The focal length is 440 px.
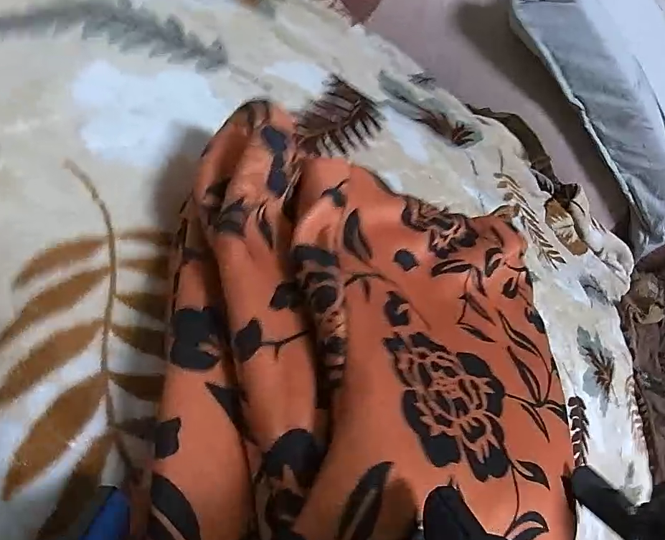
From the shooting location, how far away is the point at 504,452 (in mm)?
162

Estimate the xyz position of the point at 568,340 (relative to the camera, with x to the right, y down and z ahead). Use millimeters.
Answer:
(279, 67, 462)

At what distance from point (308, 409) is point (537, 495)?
0.389 ft

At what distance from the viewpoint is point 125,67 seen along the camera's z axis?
0.217 metres

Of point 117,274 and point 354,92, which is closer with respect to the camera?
point 117,274

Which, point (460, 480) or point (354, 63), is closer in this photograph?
point (460, 480)

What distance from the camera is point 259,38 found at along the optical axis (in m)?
0.331

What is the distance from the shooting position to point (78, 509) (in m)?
0.101

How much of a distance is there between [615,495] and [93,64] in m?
0.356

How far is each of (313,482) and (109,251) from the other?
11.8 centimetres

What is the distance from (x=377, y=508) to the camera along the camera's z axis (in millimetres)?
107

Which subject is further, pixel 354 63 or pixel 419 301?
pixel 354 63

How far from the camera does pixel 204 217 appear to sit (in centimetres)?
16.0

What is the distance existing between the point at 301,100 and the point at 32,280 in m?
0.244

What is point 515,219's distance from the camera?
497mm

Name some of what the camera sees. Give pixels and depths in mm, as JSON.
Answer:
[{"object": "grey pillow", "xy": [591, 74], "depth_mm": 514}]

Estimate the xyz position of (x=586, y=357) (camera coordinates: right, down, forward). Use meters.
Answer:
(0.321, 0.089, 0.480)

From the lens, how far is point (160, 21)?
261 mm
